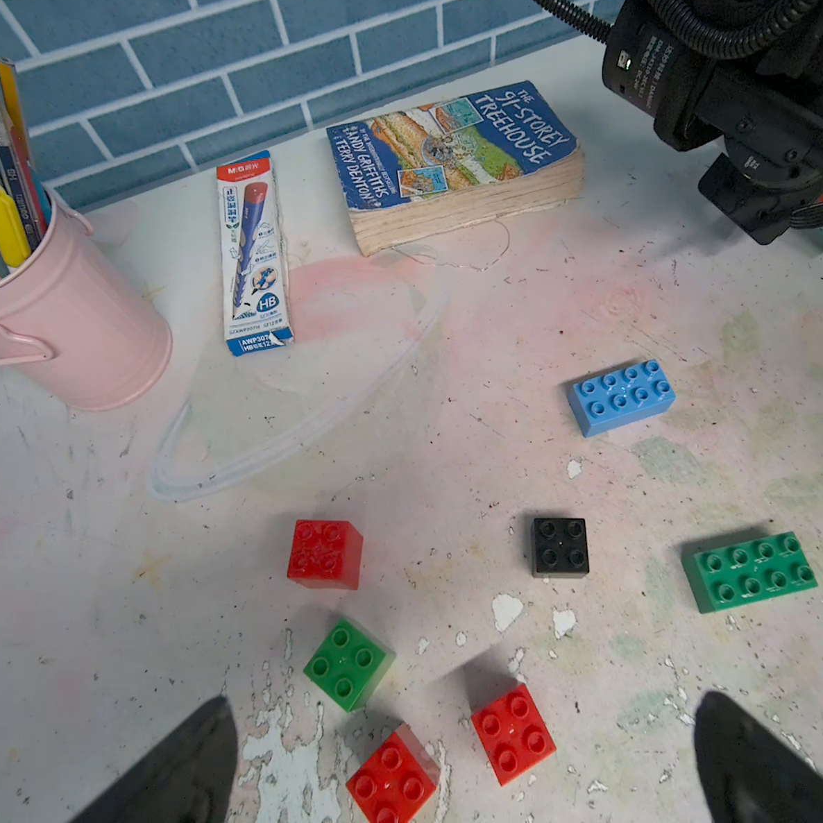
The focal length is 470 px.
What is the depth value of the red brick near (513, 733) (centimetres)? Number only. 23.2
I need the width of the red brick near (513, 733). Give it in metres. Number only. 0.032
